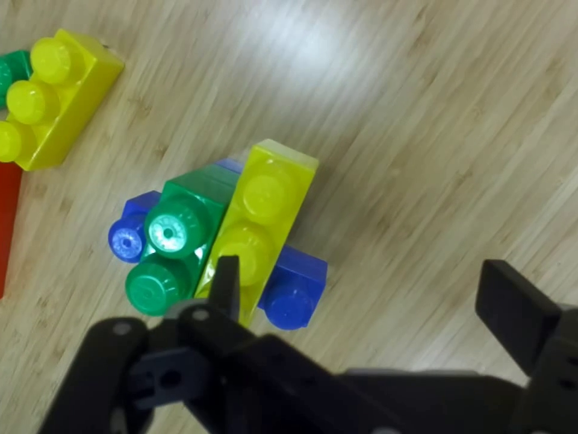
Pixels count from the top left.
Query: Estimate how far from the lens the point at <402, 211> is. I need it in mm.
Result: ~311 millimeters
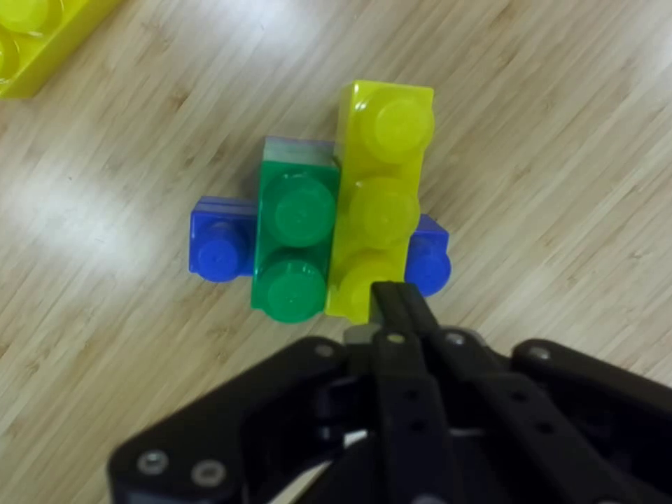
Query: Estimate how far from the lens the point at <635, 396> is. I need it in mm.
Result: ~107 millimeters
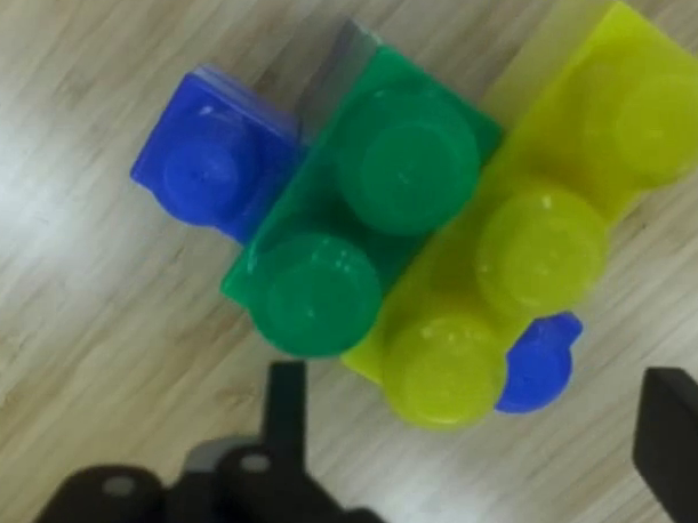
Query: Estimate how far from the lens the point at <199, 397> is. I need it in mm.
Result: ~315 millimeters
